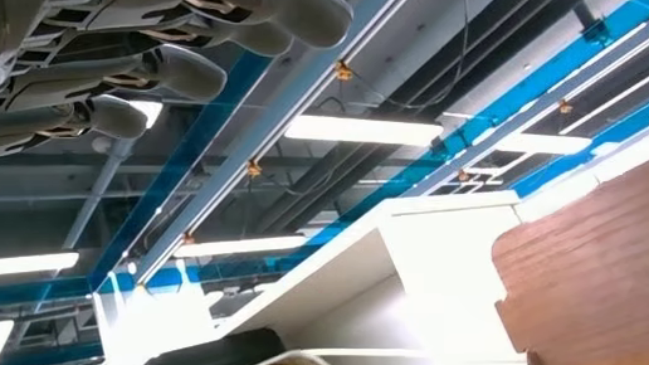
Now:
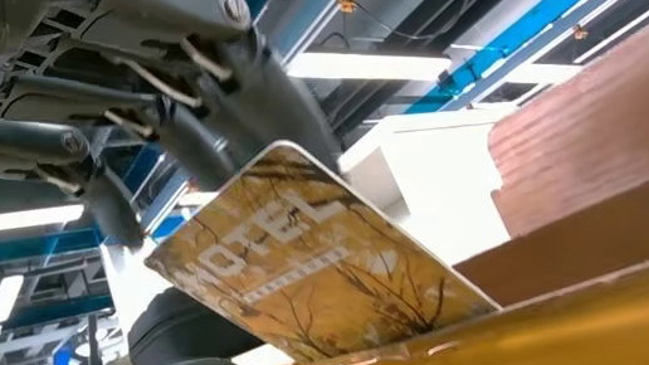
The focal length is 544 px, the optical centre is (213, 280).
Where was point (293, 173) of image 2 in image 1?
out of view
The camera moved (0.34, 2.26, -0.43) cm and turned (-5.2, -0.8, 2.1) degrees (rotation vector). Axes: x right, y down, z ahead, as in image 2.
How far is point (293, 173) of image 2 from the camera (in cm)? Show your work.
In image 1: out of view, so can't triangulate
Depth by eye ≈ 8.2 cm
